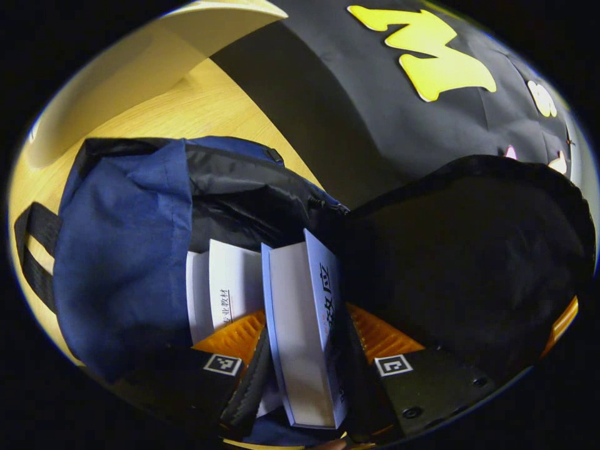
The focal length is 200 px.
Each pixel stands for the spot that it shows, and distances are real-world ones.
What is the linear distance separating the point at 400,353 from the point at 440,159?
500mm

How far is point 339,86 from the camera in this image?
0.296 metres

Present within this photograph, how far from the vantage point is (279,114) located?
0.362 meters

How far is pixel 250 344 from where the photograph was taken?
0.268 ft

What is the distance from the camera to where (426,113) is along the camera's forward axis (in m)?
0.307

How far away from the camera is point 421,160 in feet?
1.278

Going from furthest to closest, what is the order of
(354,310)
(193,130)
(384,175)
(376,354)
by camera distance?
(384,175) > (193,130) > (354,310) > (376,354)

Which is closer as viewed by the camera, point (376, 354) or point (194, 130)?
point (376, 354)

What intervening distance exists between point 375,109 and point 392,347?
1.459ft

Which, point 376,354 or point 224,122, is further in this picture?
point 224,122

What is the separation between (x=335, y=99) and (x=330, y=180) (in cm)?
22.6

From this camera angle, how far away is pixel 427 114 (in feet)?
1.007

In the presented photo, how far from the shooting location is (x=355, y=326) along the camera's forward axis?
0.102 meters

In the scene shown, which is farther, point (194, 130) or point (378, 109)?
point (378, 109)

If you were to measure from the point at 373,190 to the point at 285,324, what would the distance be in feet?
1.477

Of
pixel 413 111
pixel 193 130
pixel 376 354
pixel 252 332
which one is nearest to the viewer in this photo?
pixel 376 354

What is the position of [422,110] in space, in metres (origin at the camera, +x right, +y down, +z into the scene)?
(0.265, -0.293, 0.304)

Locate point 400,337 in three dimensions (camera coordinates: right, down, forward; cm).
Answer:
(5.3, 6.9, 8.1)

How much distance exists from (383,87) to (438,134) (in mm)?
182

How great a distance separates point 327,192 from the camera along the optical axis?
49.7cm

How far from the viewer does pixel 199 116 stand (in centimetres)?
20.8

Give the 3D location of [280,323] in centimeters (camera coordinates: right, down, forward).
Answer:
(-1.2, 6.5, 10.2)

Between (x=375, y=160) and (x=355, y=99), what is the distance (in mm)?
174
